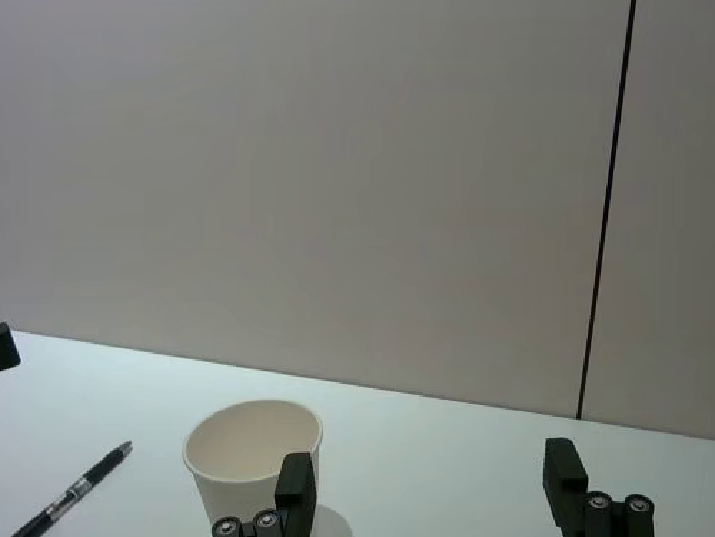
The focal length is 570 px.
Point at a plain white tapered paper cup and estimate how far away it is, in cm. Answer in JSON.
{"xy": [236, 450], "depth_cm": 39.5}
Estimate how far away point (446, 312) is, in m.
0.562
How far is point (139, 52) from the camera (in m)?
0.532
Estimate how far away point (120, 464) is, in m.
0.513
